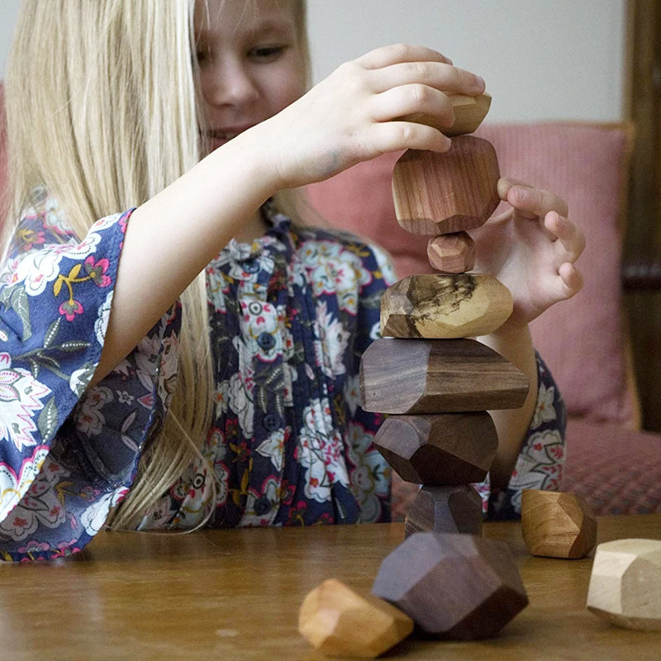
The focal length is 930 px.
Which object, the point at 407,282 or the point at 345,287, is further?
the point at 345,287

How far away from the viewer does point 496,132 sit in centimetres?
162

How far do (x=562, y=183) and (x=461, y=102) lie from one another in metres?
1.15

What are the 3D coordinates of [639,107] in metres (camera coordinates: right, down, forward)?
(0.66, -0.48, 1.98)

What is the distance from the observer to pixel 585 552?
53 cm

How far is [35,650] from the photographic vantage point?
35 cm

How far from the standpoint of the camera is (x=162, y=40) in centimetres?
79

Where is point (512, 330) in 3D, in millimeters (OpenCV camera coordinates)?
(139, 0, 708)

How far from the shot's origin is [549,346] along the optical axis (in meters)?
1.53

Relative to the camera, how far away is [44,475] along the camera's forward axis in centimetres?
63

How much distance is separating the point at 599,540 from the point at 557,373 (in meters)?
0.96

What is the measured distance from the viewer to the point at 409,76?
52cm

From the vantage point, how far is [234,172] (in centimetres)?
56

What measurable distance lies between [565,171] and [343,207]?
418 millimetres

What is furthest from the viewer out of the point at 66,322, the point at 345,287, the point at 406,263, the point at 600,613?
the point at 406,263

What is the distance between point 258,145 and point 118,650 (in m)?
0.32

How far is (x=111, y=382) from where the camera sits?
0.64m

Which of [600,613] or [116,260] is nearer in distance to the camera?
[600,613]

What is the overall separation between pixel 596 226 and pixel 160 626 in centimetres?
137

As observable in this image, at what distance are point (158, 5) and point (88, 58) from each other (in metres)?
0.08

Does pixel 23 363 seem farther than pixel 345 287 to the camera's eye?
No

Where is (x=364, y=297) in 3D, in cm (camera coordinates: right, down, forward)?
(4, -3, 97)

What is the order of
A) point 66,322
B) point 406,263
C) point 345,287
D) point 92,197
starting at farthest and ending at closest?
point 406,263 → point 345,287 → point 92,197 → point 66,322
